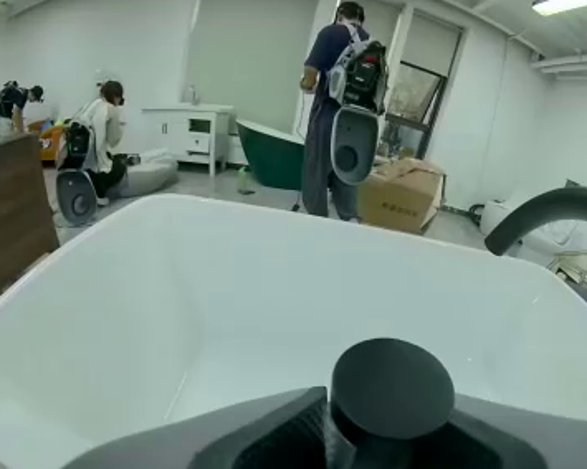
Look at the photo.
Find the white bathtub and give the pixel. x=151, y=324
